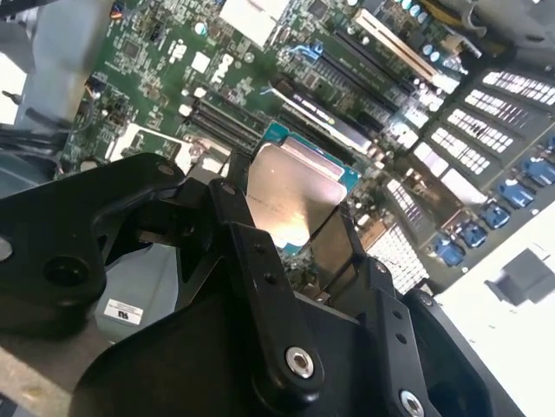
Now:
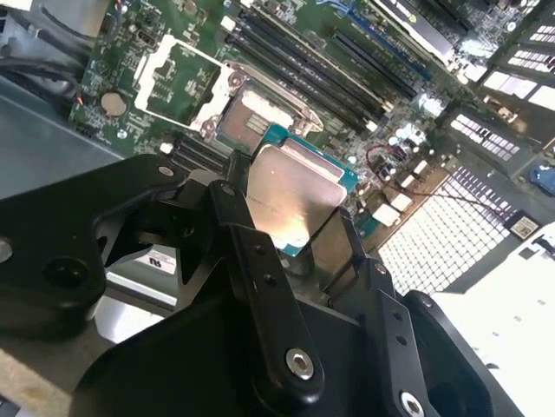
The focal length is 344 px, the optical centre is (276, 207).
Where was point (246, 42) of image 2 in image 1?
[204, 120]
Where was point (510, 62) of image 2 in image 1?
[432, 137]
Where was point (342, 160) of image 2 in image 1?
hidden
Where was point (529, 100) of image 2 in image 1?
[441, 179]
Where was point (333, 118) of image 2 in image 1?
hidden
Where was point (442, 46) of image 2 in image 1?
[359, 140]
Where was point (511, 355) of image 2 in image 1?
hidden
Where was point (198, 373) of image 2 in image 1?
on the gripper
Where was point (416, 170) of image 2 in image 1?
[360, 222]
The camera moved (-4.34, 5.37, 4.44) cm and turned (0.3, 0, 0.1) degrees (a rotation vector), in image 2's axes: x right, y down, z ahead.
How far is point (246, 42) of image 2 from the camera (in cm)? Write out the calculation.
In image 1: (204, 120)
Lens distortion: small
Corrected for the turn = (204, 120) rotated by (-0.3, 0, -0.1) degrees = (204, 122)
Parallax in y = 122 - 42 = 80 px
Pixels from centre = 122 - 207 = -85 px
Depth = (focal length * move down - pixels from centre * move ahead) / parallax = (344 * 5.37 - (-85) * 4.44) / 80 = (1847.28 - (-377.4)) / 80 = 2224.68 / 80 = 27.8 cm
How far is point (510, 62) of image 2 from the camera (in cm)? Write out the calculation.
In image 1: (432, 137)
Lens distortion: small
Corrected for the turn = (432, 137) rotated by (-0.3, 0, -0.1) degrees = (432, 139)
Parallax in x = 432 - 510 = -78 px
Pixels from centre = 432 - 276 = 156 px
Depth = (focal length * move right - pixels from centre * move ahead) / parallax = (344 * (-4.34) - 156 * 4.44) / (-78) = (-1492.96 - 692.64) / (-78) = -2185.6 / (-78) = 28.0 cm
